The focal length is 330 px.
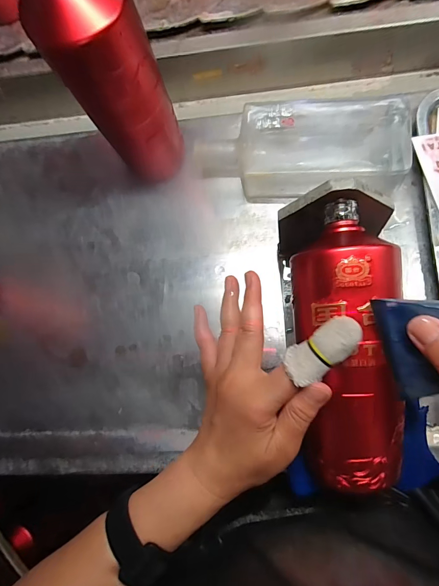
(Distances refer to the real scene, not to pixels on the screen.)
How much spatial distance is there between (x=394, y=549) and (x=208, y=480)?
170mm

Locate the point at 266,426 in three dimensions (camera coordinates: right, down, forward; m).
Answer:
(0.034, 0.096, 0.226)

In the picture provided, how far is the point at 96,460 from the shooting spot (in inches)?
14.26

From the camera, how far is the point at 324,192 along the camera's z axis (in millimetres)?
256

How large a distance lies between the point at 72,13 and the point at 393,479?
1.387ft

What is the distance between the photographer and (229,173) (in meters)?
0.413

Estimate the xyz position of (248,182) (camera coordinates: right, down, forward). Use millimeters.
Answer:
(34, -119, 374)

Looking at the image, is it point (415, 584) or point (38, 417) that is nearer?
point (415, 584)

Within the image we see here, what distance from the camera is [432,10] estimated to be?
0.375 m

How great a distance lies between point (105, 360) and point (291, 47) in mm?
434

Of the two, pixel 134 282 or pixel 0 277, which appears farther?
pixel 0 277

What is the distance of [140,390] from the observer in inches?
14.86

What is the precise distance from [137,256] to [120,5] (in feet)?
0.746

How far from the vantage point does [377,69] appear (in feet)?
1.429

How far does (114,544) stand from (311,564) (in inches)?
6.16

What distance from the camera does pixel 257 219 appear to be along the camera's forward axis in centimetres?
40.1

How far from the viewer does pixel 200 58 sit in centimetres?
44.1

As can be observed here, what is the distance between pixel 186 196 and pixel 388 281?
27.6cm

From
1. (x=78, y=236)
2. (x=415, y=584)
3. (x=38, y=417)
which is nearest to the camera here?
(x=415, y=584)

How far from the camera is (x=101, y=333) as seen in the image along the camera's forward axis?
1.337ft

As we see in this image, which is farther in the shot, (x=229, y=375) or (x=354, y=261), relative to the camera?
(x=229, y=375)

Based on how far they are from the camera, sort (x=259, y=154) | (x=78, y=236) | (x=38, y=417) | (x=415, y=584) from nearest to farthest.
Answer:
(x=415, y=584), (x=259, y=154), (x=38, y=417), (x=78, y=236)

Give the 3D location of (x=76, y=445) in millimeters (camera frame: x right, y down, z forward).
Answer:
(-159, 173, 372)
